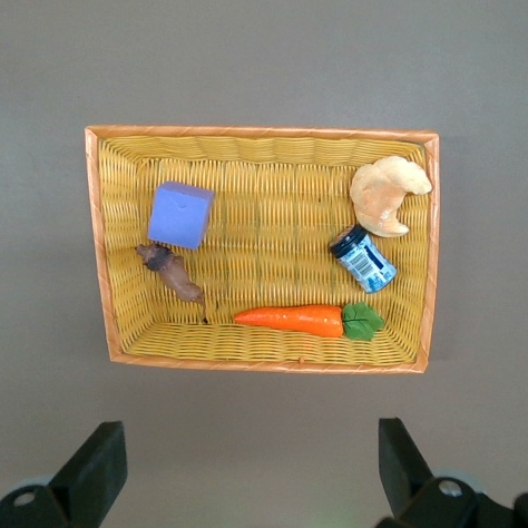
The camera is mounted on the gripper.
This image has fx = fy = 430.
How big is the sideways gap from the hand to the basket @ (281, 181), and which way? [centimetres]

Something like 1.3cm to the right.

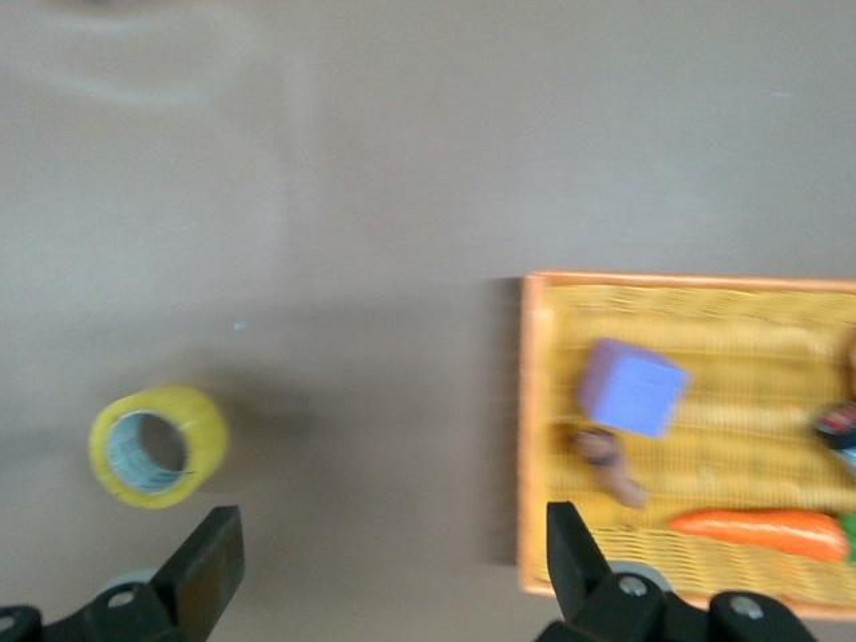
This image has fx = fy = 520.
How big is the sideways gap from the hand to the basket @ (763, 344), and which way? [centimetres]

Something like 31.9cm to the right.

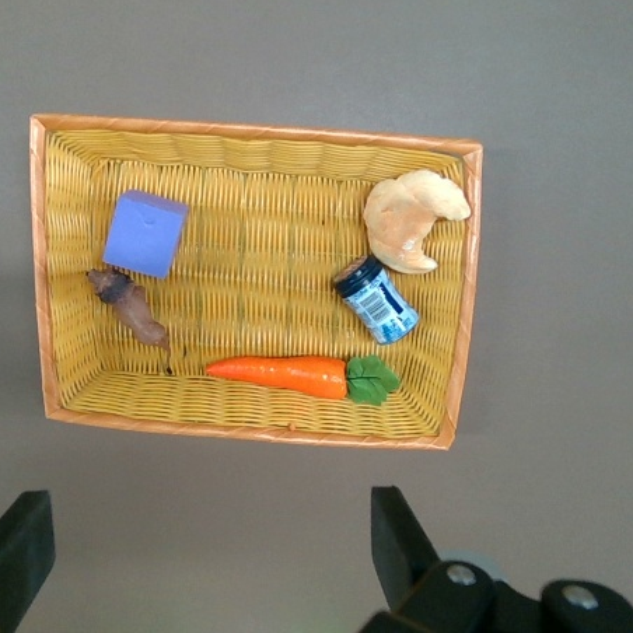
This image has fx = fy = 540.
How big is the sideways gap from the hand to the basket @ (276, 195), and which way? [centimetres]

Something like 4.0cm to the right.

